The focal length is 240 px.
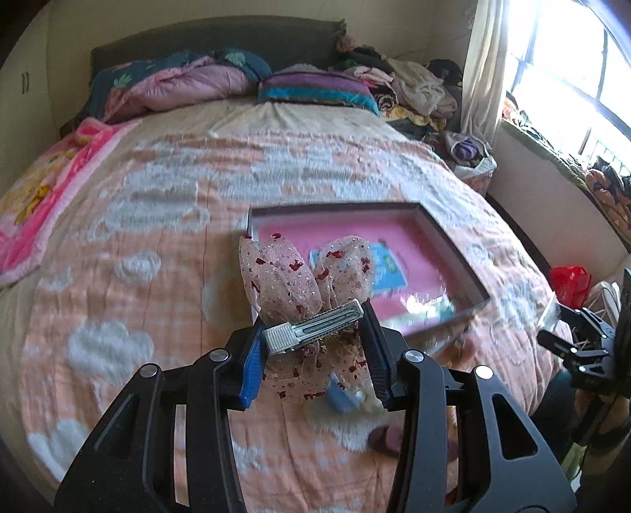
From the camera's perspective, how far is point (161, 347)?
21.4 centimetres

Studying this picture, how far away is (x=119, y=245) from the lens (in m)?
0.299

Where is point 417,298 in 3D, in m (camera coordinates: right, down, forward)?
(0.139, 0.064, 0.304)

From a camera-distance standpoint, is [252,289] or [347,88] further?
[347,88]

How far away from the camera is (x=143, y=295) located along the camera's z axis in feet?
0.830

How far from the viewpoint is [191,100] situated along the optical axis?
3.008 ft

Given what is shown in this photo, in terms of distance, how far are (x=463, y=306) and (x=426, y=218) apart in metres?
0.175

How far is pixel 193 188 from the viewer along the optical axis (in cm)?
41.6

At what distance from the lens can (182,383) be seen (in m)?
0.061

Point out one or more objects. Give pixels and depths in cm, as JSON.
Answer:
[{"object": "peach quilted bedspread", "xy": [166, 245], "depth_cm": 31.5}, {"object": "shallow pink-lined box", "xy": [420, 256], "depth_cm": 36.1}]

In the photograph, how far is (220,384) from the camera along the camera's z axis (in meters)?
0.062

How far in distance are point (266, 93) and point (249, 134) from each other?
1.684ft

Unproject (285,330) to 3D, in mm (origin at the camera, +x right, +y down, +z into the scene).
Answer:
(-12, 32, 96)

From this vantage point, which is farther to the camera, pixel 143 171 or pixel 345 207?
pixel 143 171

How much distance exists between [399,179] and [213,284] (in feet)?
1.604

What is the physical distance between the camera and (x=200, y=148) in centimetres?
53.3

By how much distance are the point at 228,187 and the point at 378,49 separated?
211.9 cm

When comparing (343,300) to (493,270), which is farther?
(493,270)
